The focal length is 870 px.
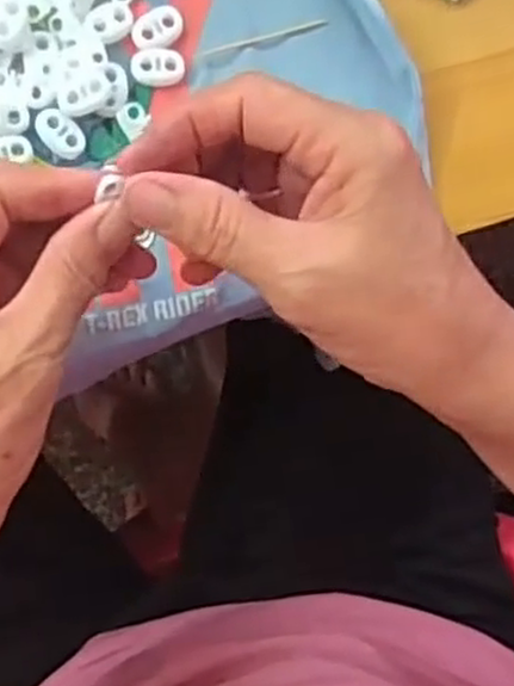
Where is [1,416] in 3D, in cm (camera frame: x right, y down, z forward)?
(-7.9, 2.3, 26.4)

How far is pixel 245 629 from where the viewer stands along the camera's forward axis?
1.327ft

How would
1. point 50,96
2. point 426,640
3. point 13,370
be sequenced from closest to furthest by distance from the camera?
point 13,370 < point 50,96 < point 426,640

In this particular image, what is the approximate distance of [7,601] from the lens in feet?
1.564

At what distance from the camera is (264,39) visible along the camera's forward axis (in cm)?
38.2

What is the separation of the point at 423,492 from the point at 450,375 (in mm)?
241

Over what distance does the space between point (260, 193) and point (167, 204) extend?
5.9 centimetres

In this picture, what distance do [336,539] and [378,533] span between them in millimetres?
23

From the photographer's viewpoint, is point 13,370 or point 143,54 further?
point 143,54

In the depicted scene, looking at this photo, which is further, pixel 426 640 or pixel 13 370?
pixel 426 640

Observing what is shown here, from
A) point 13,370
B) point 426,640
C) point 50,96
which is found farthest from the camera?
point 426,640

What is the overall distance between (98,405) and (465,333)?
592mm

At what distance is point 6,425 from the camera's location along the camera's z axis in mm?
265

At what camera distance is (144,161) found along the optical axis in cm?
27.8

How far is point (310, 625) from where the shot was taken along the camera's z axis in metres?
0.412

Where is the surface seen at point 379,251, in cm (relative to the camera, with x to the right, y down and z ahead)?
(3.5, -2.7, 26.3)

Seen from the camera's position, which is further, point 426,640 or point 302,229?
point 426,640

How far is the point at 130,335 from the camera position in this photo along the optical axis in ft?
1.177

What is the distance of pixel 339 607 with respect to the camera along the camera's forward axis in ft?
1.404

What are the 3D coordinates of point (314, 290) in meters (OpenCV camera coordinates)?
(0.016, -0.015, 0.264)

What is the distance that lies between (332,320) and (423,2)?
0.664ft

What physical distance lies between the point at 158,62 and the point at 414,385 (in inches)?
7.26

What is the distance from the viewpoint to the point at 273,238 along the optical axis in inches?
10.52
